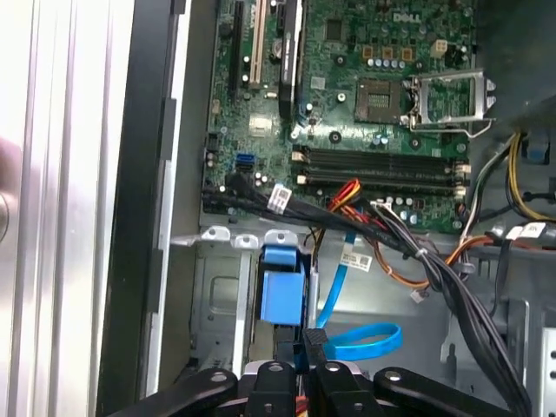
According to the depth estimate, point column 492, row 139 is 32.8 cm from the camera.
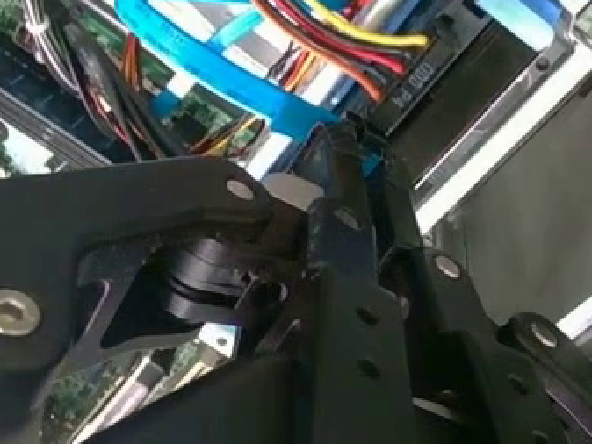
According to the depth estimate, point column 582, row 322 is 15.9 cm from the camera.
